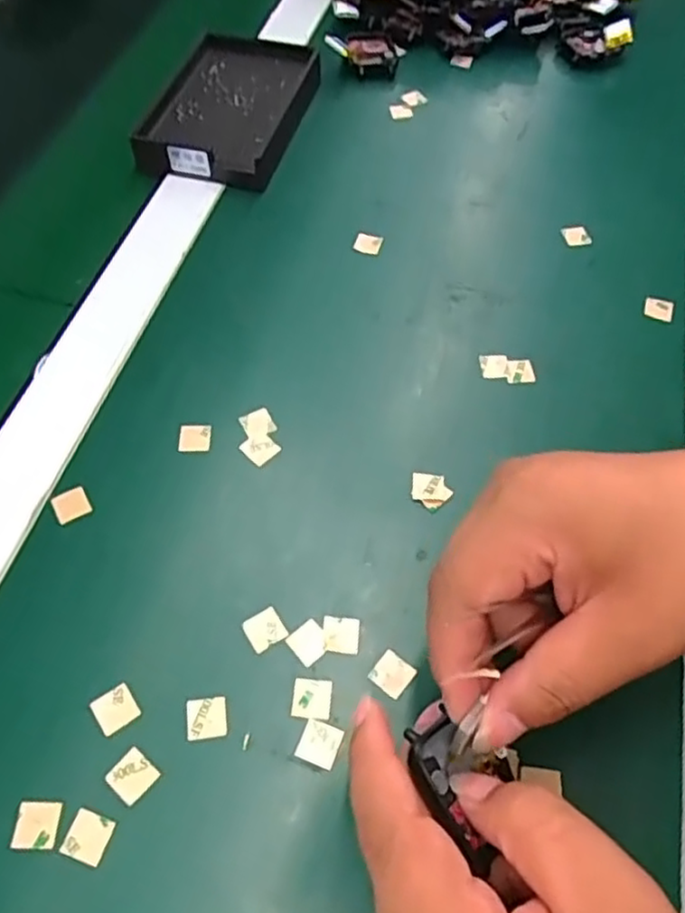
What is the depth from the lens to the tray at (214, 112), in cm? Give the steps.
Opposite edges: (138, 169), (317, 53)
Real size across the line of sight ≈ 14.8 cm
Size in pixels = sqrt((317 - 138)^2 + (169 - 53)^2) = 213 px
Focal length ≈ 700 px
Distance = focal length * real size / size in pixels = 700 * 14.8 / 213 = 48.6 cm
